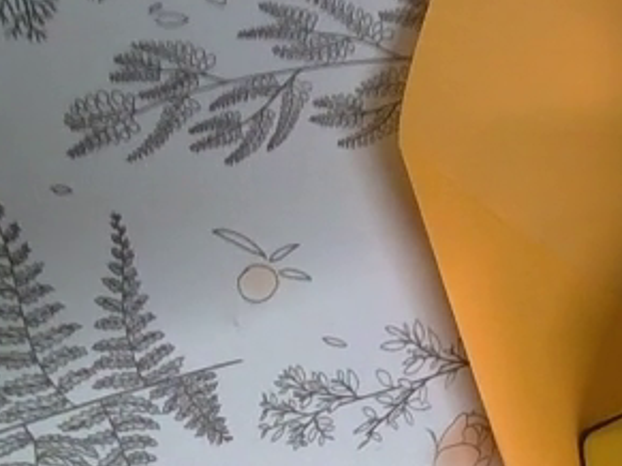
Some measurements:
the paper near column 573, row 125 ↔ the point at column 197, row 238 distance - 10.2 centimeters
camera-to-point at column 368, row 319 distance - 18.6 centimeters
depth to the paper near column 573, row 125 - 21.0 centimeters
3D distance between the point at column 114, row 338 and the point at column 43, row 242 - 2.1 centimeters
